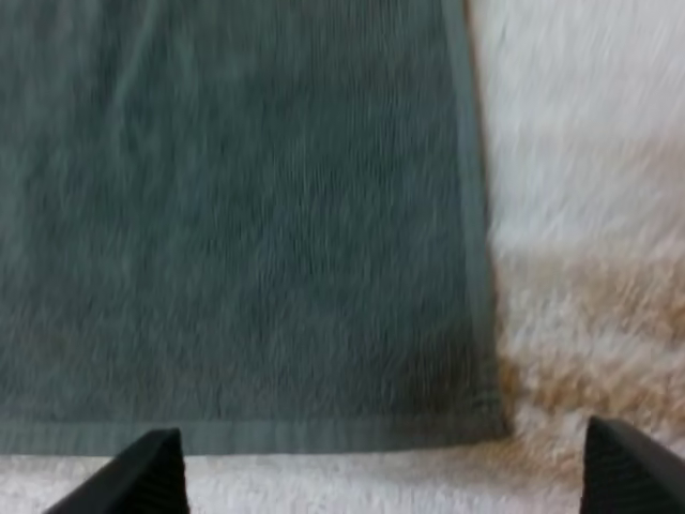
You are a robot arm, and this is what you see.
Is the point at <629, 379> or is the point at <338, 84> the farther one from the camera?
The point at <338, 84>
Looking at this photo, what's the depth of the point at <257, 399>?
Around 26.9 cm
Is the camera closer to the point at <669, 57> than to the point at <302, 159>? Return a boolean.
True
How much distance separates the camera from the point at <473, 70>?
Around 25.0 cm
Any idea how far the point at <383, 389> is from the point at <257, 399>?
Around 5.4 cm
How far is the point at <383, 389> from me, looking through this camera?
Around 25.1 cm
